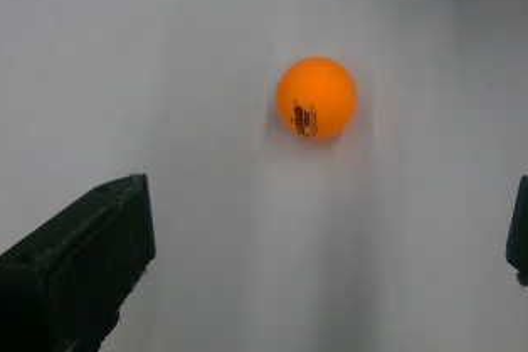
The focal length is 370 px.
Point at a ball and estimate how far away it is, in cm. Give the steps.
Position in the image: (316, 96)
Edge pixels: (276, 98), (357, 98)
Size in the image = 357 − 276 = 81 px
Real size ≈ 3.8 cm
Distance = focal length × real size ÷ size in the image = 370 × 3.8 ÷ 81 = 17.4 cm
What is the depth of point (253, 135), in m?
0.206
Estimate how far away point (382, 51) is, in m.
0.209
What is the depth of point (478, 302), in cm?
16.2
